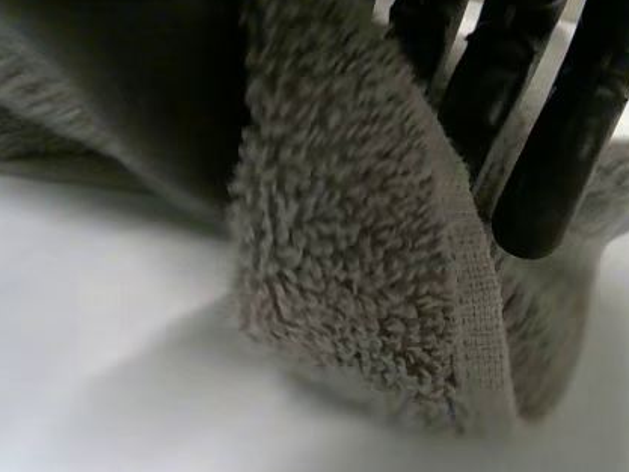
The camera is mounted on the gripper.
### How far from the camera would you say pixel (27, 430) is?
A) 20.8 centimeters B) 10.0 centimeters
A

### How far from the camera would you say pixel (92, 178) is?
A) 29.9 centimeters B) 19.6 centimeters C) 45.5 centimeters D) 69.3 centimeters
A

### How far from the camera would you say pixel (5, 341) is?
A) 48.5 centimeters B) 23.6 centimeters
B

